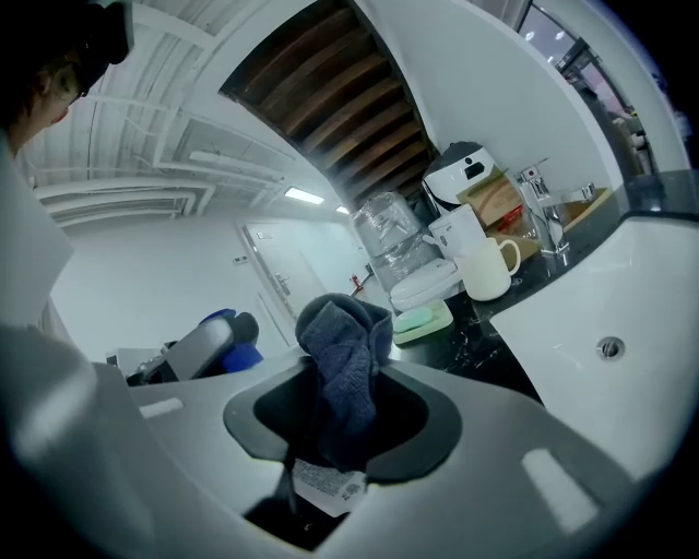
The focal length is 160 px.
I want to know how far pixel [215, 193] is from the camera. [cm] 172 cm
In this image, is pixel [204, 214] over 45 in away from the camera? yep
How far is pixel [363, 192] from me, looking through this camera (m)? 2.09 m
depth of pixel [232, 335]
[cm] 10 cm
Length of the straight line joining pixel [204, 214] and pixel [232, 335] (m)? 2.44 m
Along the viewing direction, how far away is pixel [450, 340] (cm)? 22 cm
